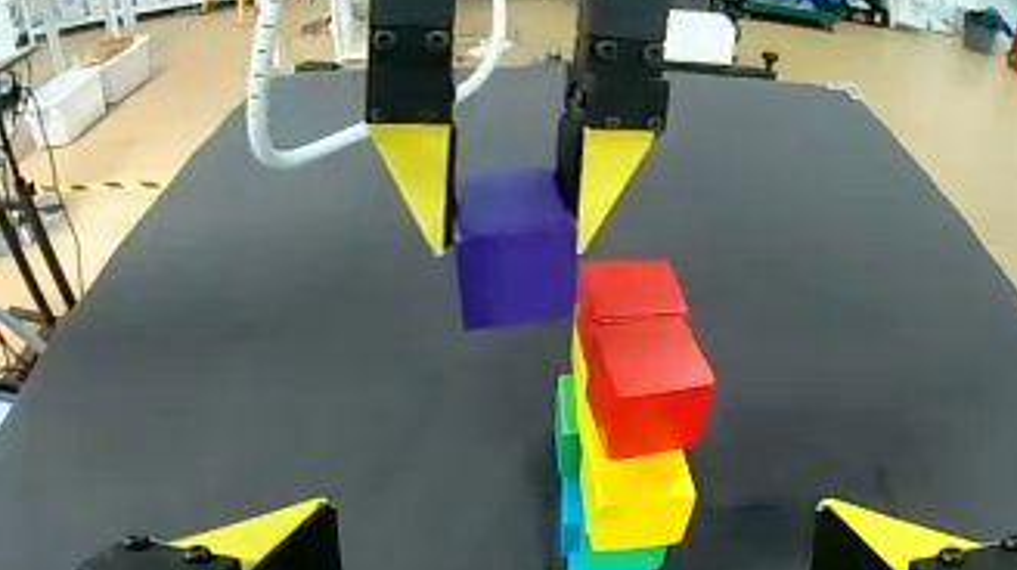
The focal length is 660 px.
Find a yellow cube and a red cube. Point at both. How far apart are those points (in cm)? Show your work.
Yellow cube: pixel (637, 497), depth ≈ 19.2 cm
Red cube: pixel (652, 382), depth ≈ 18.7 cm
Gap across the image ≈ 3.7 cm
Depth gap = 19.2 − 18.7 = 0.5 cm
Total distance = √(gap across the image² + depth gap²) = √(3.7² + 0.5²) = 3.7 cm
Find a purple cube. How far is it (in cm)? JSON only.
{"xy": [513, 224], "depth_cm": 16.5}
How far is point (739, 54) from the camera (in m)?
3.13
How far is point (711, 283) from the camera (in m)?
0.41
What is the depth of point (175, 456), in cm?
27.1
